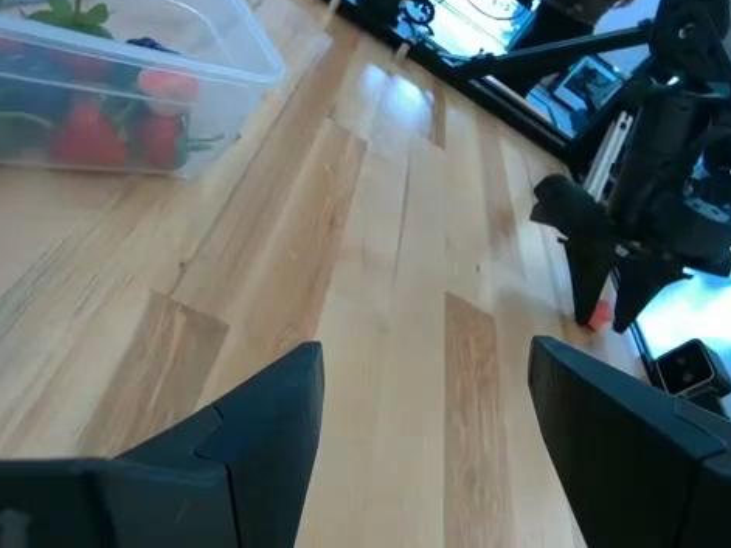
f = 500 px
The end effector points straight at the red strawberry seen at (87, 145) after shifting 6.0 inches left and 1.2 inches up.
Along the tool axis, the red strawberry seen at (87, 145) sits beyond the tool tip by 6.0 inches.
